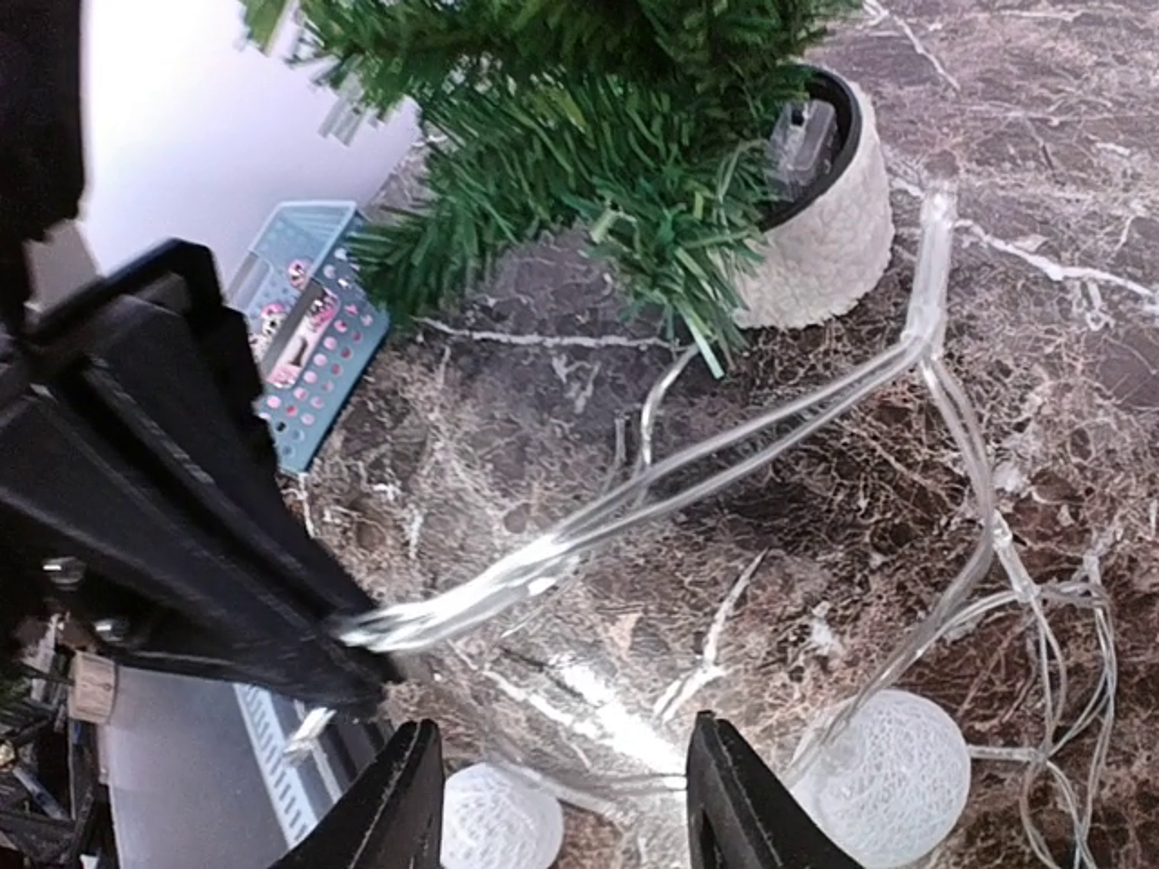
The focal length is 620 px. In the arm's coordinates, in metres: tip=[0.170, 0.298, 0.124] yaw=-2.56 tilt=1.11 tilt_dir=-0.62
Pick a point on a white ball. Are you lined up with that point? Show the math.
White ball: pixel (888, 788)
Spot straight below the gripper: (783, 750)
Offset right in the picture ≈ 0.034 m
Offset up in the picture ≈ -0.017 m
Picture right, in the arm's axes = (cos(yaw), sin(yaw)) = (cos(-2.56), sin(-2.56)) = (-0.836, -0.549)
Picture up, in the arm's axes = (-sin(yaw), cos(yaw)) = (0.549, -0.836)
Move = offset right × picture right + offset up × picture up = 0.034 × (-0.836, -0.549) + (-0.017) × (0.549, -0.836) = (-0.038, -0.004) m
New position = tip + move = (0.170, 0.298) + (-0.038, -0.004) = (0.132, 0.294) m
Length of the move = √((-0.038)² + (-0.004)²) = 0.038 m
Lined up (within 0.02 m)? 0.038 ≥ 0.02, so no
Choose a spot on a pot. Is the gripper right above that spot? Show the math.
Pot: pixel (826, 245)
Spot straight below the gripper: (783, 750)
Offset right in the picture ≈ 0.058 m
Offset up in the picture ≈ 0.150 m
Picture right, in the arm's axes = (cos(yaw), sin(yaw)) = (cos(-2.56), sin(-2.56)) = (-0.836, -0.549)
Picture up, in the arm's axes = (-sin(yaw), cos(yaw)) = (0.549, -0.836)
Move = offset right × picture right + offset up × picture up = 0.058 × (-0.836, -0.549) + 0.150 × (0.549, -0.836) = (0.034, -0.157) m
New position = tip + move = (0.170, 0.298) + (0.034, -0.157) = (0.204, 0.141) m
Length of the move = √(0.034² + (-0.157)²) = 0.161 m
Lined up (within 0.02 m)? 0.161 ≥ 0.02, so no
